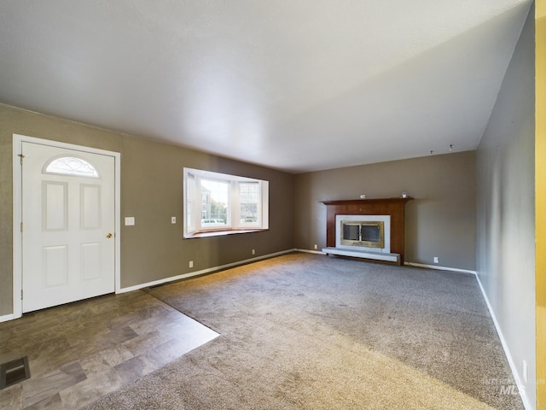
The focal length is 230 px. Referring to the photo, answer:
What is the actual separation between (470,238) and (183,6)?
5836mm

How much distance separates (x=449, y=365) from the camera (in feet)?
6.06

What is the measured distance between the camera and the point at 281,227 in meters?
6.66

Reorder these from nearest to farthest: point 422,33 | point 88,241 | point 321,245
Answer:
point 422,33 < point 88,241 < point 321,245

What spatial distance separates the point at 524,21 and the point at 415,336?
2.63 m

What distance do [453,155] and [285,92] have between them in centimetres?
441

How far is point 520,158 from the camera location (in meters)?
1.56

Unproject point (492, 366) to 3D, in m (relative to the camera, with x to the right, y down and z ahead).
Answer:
(1.75, 1.29, 1.81)

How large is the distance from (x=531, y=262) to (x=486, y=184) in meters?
2.22

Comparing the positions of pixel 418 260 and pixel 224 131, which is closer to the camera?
pixel 224 131

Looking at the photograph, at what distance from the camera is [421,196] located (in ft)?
16.8

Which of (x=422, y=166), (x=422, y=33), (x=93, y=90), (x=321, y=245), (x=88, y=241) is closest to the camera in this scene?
(x=422, y=33)

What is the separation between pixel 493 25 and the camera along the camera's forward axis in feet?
4.93

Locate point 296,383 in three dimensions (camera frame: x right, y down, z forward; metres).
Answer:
(0.17, 1.30, 1.67)

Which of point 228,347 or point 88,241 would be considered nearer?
point 228,347

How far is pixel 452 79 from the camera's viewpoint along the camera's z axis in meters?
2.14

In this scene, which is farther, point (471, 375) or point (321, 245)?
point (321, 245)

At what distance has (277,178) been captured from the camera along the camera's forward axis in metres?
6.57

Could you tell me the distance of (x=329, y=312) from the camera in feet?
9.32

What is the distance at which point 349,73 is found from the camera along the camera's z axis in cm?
201

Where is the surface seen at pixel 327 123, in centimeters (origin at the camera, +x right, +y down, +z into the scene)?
(76, -114, 317)

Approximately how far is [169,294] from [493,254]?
4269 mm

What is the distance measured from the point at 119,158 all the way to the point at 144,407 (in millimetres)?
3273
